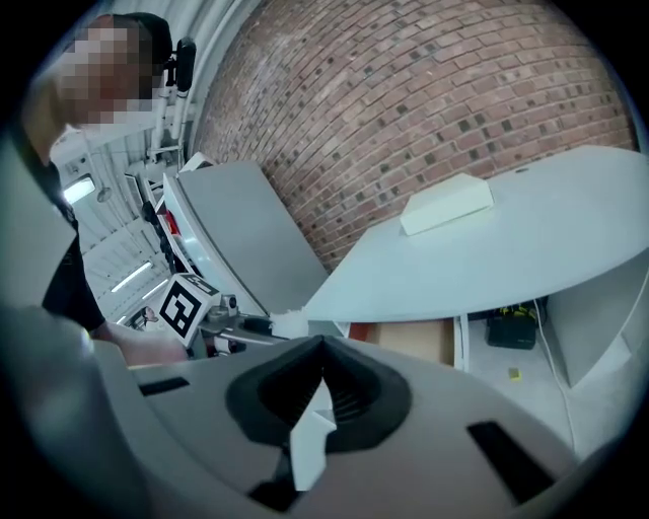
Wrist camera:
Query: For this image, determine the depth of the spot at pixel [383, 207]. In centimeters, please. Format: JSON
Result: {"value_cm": 69.6}
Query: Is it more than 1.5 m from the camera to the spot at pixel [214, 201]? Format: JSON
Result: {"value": false}
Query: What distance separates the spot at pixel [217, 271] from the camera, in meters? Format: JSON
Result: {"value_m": 0.596}
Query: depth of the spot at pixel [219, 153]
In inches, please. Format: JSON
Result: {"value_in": 41.5}
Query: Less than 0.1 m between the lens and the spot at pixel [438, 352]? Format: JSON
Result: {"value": false}
